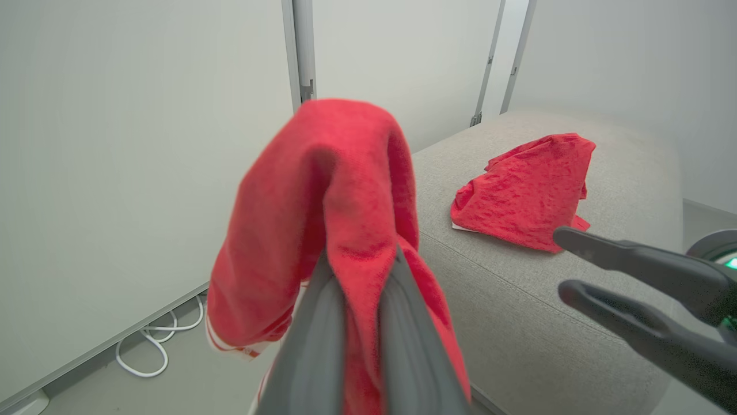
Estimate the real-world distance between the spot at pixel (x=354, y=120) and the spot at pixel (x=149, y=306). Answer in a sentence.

The segment joining the spot at pixel (x=354, y=120) and the spot at pixel (x=149, y=306) has a length of 30.0 inches.

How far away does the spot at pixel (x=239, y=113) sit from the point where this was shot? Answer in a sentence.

In this image, the depth of the spot at pixel (x=239, y=113) is roughly 23.5 inches.

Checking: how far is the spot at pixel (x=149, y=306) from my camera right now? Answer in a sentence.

The camera is separated from the spot at pixel (x=149, y=306) by 23.8 inches.

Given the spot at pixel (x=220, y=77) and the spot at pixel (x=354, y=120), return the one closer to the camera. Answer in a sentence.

Comparing the spot at pixel (x=220, y=77) with the spot at pixel (x=354, y=120), the nearer to the camera is the spot at pixel (x=354, y=120).

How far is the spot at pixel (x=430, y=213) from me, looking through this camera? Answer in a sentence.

Measured from the camera, the spot at pixel (x=430, y=213) is 19.3 inches away.

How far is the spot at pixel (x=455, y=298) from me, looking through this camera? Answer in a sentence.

The spot at pixel (x=455, y=298) lies at roughly 16.8 inches from the camera.

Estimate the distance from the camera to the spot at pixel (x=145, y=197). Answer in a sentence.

Along the camera's viewing axis, the spot at pixel (x=145, y=197) is 20.6 inches out.

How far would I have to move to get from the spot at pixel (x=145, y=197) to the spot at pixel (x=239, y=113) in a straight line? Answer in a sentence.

Going straight from the spot at pixel (x=145, y=197) to the spot at pixel (x=239, y=113) covers 9.7 inches.

